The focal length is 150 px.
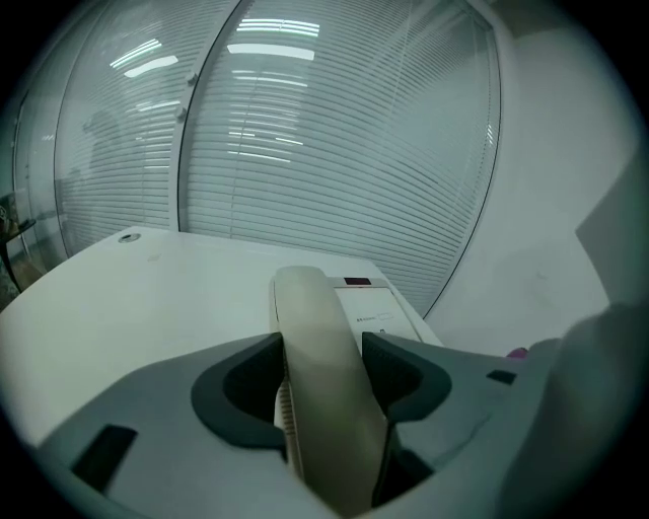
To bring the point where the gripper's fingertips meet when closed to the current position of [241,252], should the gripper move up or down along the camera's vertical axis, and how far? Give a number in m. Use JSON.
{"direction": "up", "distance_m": 0.066}

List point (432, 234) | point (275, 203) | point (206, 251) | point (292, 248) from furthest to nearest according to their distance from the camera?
point (432, 234), point (292, 248), point (275, 203), point (206, 251)

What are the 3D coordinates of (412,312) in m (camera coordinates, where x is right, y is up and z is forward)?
(0.192, -0.125, 0.310)

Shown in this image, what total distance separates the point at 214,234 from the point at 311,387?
494 mm

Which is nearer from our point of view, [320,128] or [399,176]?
[320,128]

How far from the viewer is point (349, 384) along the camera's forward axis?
0.074 meters

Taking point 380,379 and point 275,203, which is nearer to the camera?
point 380,379

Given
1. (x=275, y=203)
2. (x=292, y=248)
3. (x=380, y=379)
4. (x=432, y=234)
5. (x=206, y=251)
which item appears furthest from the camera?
(x=432, y=234)

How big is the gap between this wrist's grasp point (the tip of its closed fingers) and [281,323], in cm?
4.3

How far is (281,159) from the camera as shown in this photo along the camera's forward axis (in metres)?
0.349

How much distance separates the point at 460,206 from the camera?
497 millimetres

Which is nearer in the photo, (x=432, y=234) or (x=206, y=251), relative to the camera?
(x=206, y=251)

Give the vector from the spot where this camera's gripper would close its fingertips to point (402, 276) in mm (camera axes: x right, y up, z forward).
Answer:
(303, -24, 489)

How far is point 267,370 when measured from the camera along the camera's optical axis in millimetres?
66

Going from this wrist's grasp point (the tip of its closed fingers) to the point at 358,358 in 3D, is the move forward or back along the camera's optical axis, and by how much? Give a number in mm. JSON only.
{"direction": "back", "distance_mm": 21}

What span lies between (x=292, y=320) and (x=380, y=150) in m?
0.479

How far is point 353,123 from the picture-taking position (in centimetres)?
32.9

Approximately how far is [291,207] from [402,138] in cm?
39.1

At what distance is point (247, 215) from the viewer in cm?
39.9

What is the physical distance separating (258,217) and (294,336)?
1.312 ft

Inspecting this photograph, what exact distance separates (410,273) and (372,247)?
23.4 cm

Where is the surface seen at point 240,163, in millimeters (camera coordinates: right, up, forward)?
(-228, 247, 333)

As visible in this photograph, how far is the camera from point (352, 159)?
37.6 cm

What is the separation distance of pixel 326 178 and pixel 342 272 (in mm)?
260

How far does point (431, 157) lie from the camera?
39.6 cm

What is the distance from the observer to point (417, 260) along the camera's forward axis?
57.5 cm

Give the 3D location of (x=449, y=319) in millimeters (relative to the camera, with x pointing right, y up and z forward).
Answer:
(615, -314, 618)
